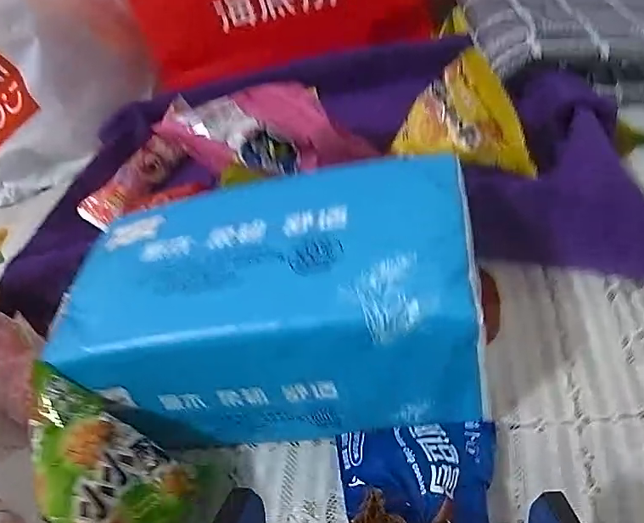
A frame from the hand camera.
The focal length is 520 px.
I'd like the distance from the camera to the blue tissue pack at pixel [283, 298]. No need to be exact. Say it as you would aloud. Fifteen centimetres
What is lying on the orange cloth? The cloth is purple; snack packets are on it.
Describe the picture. A large light blue pack sits among colourful snack packets on a white patterned surface, with a dark cloth and bags behind it and two dark gripper tips at the bottom edge.
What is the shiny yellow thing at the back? A snack packet.
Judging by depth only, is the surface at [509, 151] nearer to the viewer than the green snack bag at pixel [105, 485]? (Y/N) N
